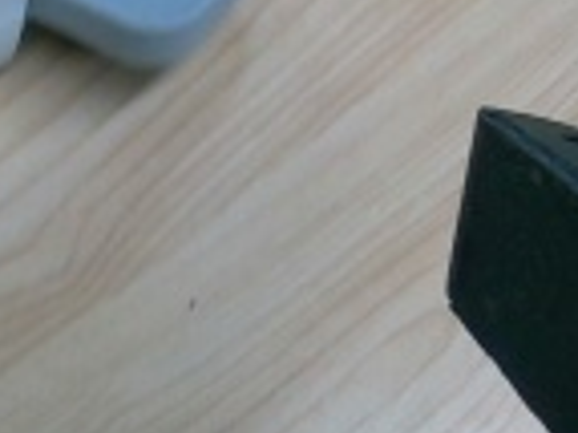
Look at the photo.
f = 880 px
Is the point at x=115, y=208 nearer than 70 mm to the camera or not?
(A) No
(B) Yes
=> (A)
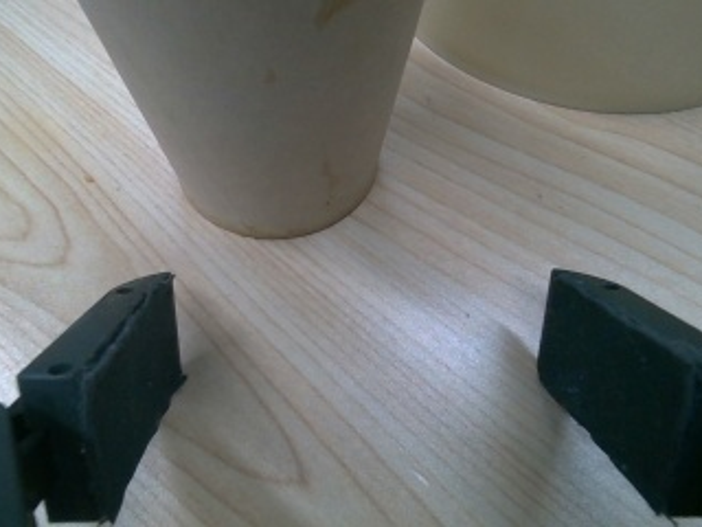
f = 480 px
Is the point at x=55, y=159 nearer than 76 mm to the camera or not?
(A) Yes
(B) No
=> (B)
